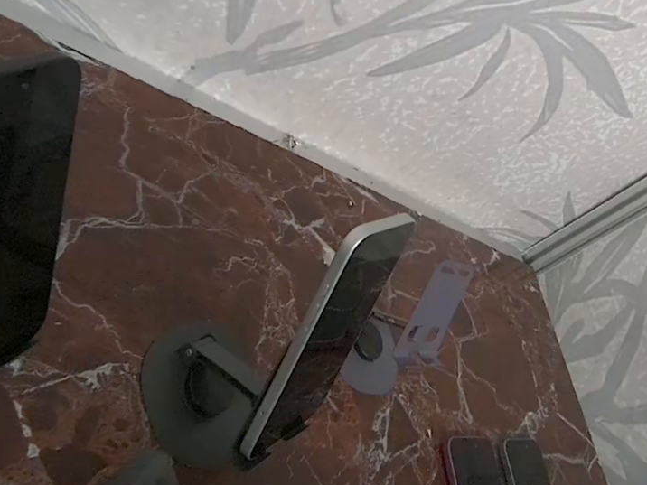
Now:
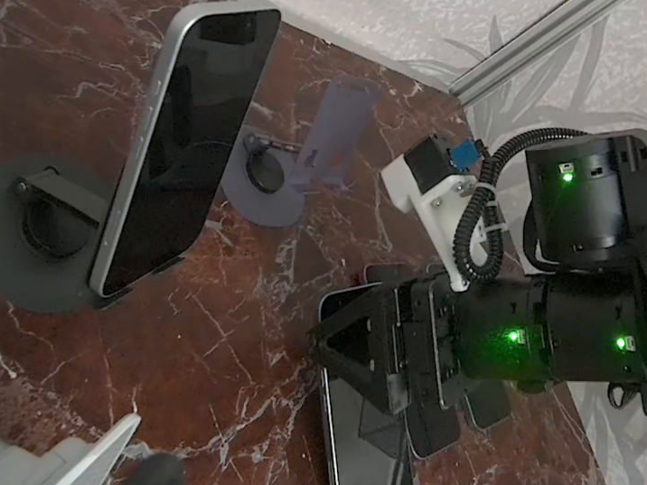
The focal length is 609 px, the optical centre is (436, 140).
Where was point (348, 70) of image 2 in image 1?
[436, 241]
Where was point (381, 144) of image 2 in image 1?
[464, 314]
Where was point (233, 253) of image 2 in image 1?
[338, 418]
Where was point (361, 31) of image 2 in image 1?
[447, 202]
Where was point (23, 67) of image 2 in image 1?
[192, 244]
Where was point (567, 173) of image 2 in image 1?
moved
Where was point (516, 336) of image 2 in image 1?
moved
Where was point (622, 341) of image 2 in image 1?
out of view
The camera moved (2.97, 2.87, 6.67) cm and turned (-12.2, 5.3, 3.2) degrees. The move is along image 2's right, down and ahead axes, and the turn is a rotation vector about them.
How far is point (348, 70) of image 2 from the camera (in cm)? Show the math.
In image 1: (436, 241)
Lens distortion: small, but non-square pixels can throw off triangulation
Estimated depth ≈ 66.5 cm
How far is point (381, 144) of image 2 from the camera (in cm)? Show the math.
In image 1: (464, 314)
Lens distortion: small, but non-square pixels can throw off triangulation
Estimated depth ≈ 64.3 cm
